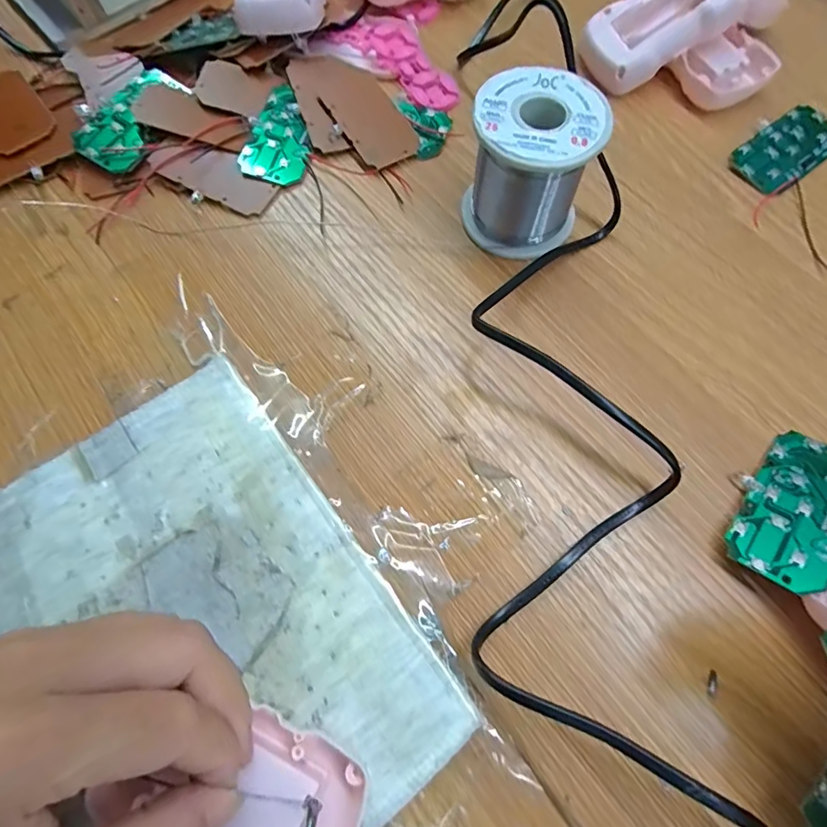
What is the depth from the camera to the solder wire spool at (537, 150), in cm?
25.8
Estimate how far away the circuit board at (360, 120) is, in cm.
31.3
